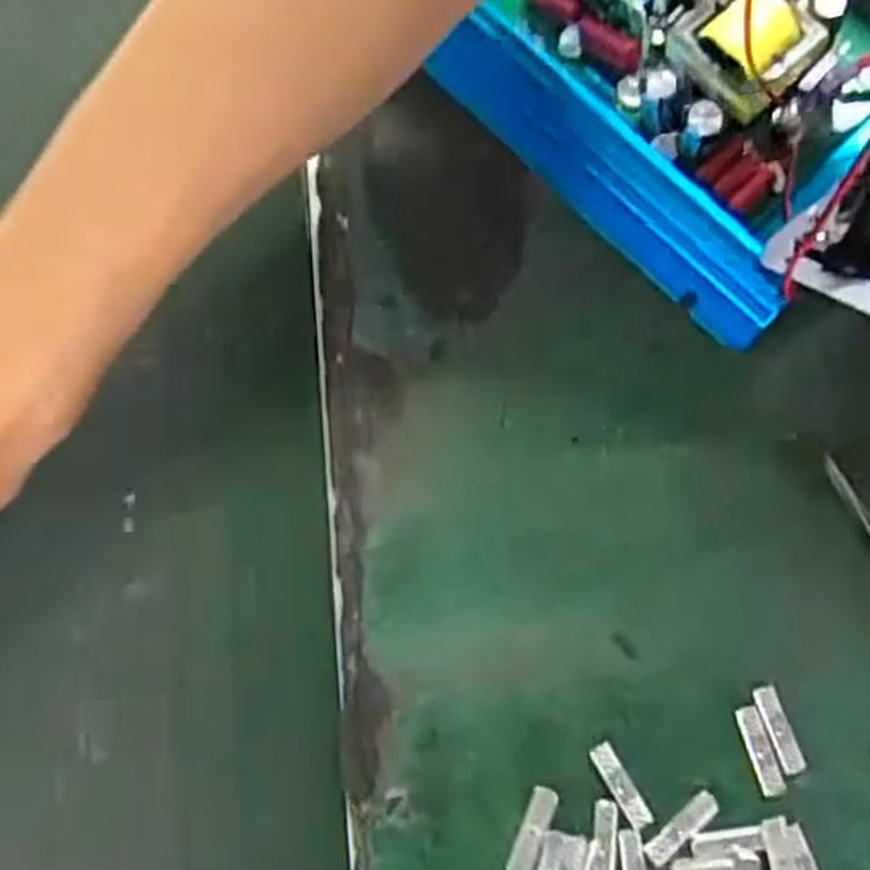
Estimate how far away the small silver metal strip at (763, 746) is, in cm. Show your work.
Endpoints: (743, 706), (777, 798)
Actual size ~ 3.5 cm
Size in the image = sqrt((777 - 743)**2 + (798 - 706)**2) = 98 px
Focal length ~ 1030 px
Depth = focal length * actual size / size in the image = 1030 * 3.5 / 98 = 36.8 cm
